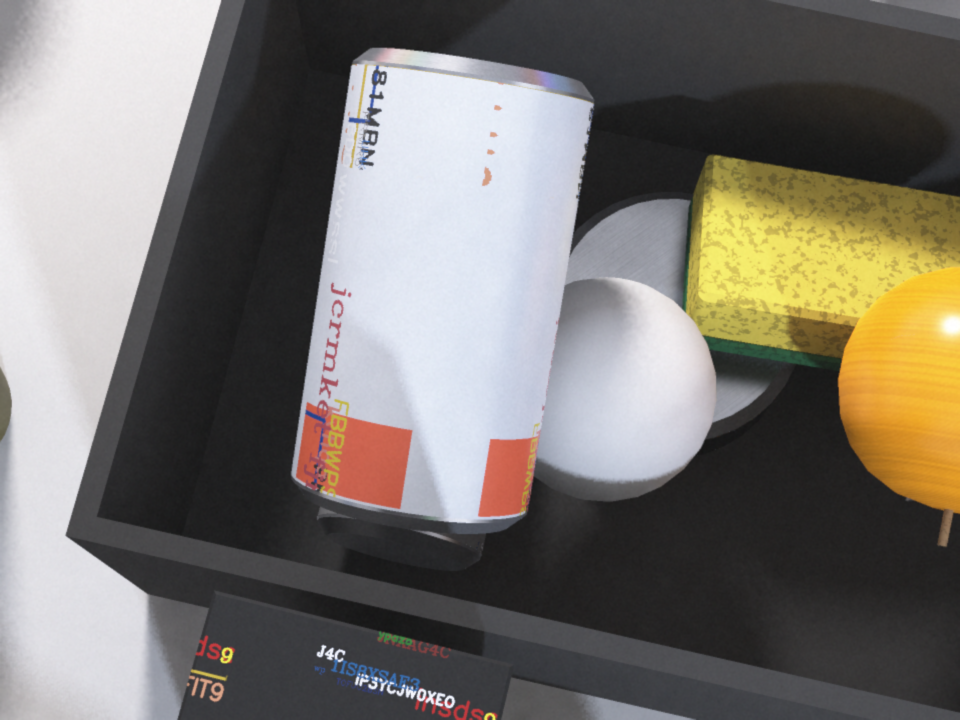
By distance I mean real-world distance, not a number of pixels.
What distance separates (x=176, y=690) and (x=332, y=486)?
14.6 centimetres

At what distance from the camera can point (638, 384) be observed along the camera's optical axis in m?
0.479

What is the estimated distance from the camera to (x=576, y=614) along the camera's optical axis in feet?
1.840

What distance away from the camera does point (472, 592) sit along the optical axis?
562 millimetres

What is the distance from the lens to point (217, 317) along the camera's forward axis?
1.793 ft

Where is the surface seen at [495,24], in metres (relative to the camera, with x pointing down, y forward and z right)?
(-0.107, 0.544, 0.005)

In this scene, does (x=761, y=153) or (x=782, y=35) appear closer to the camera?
(x=782, y=35)

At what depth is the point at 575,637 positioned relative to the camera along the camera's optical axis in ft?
1.452

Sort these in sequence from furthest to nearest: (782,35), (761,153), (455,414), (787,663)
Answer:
1. (761,153)
2. (787,663)
3. (782,35)
4. (455,414)

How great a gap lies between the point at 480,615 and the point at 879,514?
0.184 m

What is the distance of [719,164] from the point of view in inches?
21.06

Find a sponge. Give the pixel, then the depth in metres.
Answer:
(803,255), 0.520 metres

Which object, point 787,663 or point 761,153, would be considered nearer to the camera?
point 787,663

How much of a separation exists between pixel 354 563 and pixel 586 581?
0.252ft

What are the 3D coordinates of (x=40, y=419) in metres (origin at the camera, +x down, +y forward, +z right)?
(0.020, 0.579, -0.149)

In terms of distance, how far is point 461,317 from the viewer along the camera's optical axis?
435mm

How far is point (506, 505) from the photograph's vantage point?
1.486ft

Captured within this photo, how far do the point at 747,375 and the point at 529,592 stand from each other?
0.101m

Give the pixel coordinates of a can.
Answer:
(440, 290)
